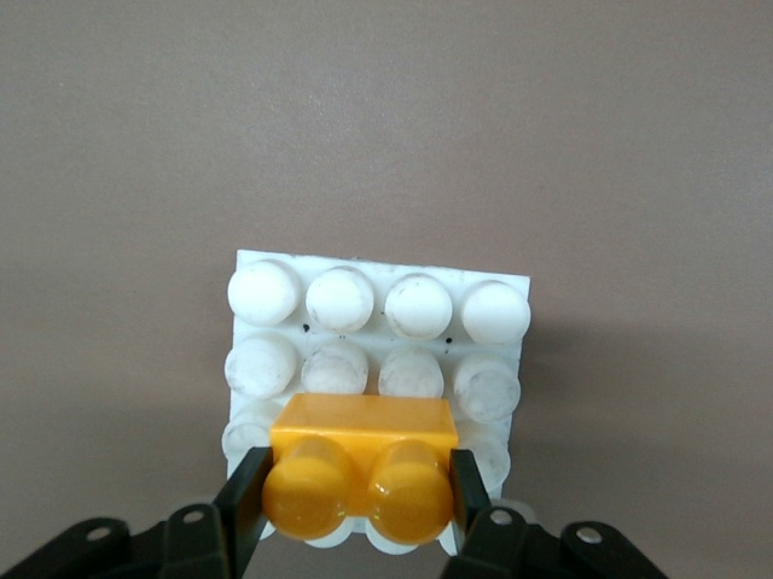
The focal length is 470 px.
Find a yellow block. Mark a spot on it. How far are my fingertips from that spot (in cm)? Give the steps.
Where the fingertips would meet: at (360, 471), depth ~ 16.4 cm
Yellow block: at (360, 455), depth ~ 15.2 cm
Ahead = object depth - fingertip depth = 15.2 - 16.4 = -1.2 cm
Right of the fingertips ~ 0.1 cm
Down from the fingertips ~ -1.0 cm
Total distance = sqrt(ahead**2 + right**2 + down**2) = sqrt((-1.2)**2 + 0.1**2 + (-1.0)**2) = 1.6 cm
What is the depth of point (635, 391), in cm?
21.1
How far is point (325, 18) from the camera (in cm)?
19.0
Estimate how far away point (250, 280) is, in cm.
18.6
